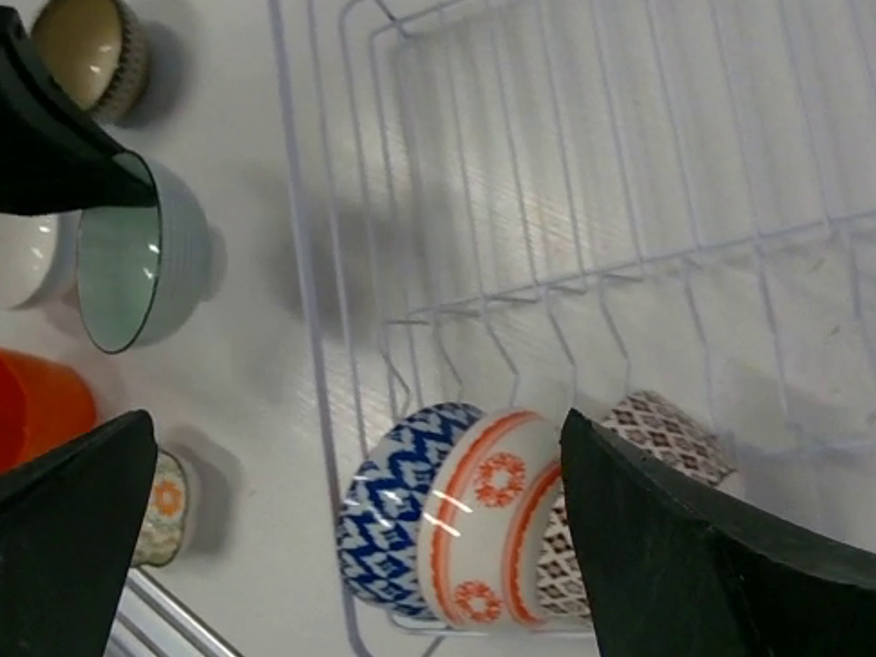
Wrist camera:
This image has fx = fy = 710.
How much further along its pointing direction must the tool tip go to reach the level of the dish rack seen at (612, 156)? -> approx. 10.7 inches
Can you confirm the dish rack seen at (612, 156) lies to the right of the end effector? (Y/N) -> Y
